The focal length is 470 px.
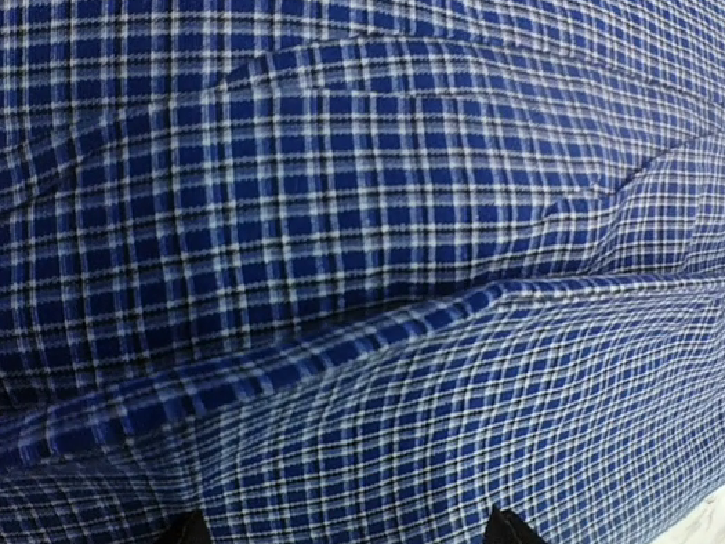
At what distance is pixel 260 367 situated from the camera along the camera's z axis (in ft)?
0.259

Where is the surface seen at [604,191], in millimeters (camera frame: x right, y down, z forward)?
(63, -22, 110)

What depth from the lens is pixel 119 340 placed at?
7.6 centimetres

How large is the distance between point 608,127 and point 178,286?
112 mm

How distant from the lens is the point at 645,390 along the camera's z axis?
5.55 inches

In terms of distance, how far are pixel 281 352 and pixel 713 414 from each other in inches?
8.09

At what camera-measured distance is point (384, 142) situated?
3.47 inches

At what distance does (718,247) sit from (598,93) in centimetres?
8.8

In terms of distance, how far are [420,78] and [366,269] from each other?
4.1cm

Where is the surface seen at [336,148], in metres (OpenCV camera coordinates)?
(-0.005, -0.023, 0.085)

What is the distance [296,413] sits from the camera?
92 mm

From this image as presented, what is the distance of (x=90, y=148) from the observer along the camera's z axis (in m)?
0.069

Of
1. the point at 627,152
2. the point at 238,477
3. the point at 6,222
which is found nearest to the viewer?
the point at 6,222

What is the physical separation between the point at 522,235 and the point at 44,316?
100mm

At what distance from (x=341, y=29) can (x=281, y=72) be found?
0.050 ft

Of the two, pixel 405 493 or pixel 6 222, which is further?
pixel 405 493

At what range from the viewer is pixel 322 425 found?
0.316 ft

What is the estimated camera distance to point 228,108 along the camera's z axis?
76 mm

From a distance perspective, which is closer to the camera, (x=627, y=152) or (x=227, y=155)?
(x=227, y=155)

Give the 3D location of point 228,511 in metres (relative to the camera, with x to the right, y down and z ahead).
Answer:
(-0.030, 0.054, 0.093)

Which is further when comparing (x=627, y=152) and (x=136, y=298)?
(x=627, y=152)

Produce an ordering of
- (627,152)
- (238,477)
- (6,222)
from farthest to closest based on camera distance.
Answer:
1. (627,152)
2. (238,477)
3. (6,222)

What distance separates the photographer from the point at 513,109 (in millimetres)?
97
